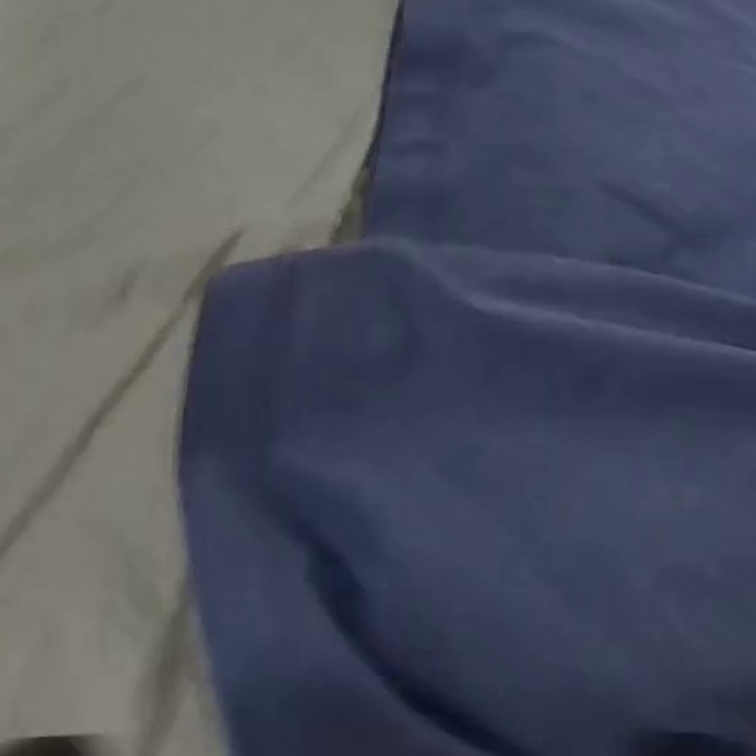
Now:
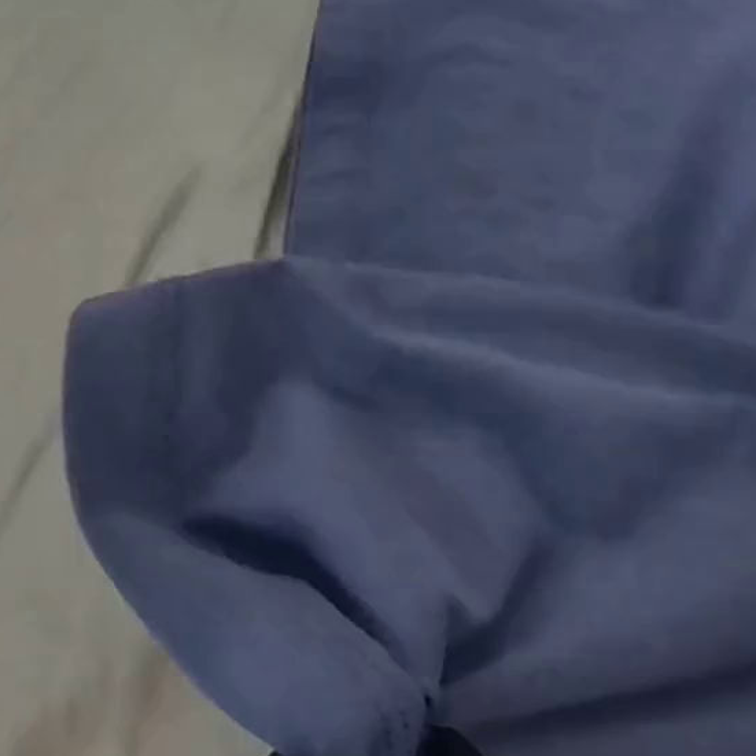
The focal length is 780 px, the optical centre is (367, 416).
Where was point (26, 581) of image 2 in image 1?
out of view
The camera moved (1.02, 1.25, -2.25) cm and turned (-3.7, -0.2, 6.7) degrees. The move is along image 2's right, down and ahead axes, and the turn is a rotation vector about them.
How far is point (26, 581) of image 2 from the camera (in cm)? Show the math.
Match in image 1: out of view, so can't triangulate
Depth: about 16.3 cm
